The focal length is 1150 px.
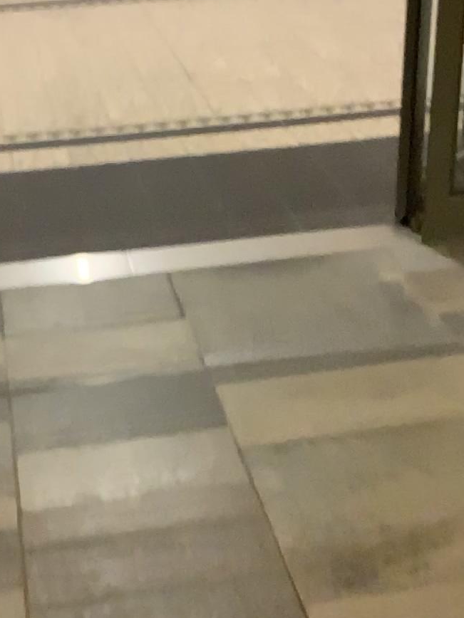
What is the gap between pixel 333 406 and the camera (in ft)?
8.25

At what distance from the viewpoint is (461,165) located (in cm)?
347

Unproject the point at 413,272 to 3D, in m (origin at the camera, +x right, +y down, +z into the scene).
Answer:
(0.48, -0.10, 3.06)

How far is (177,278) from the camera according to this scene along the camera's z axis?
121 inches

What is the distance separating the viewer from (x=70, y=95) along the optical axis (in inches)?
176

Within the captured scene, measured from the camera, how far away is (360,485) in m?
2.26

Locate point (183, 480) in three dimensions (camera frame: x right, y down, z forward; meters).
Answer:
(-0.10, 0.34, 2.28)

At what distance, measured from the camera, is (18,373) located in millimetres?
2645

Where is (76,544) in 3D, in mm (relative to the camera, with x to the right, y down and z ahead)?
(-283, 428, 2098)

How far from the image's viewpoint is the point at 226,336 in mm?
2794

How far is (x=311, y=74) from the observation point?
4.67 m

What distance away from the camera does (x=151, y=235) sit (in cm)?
332
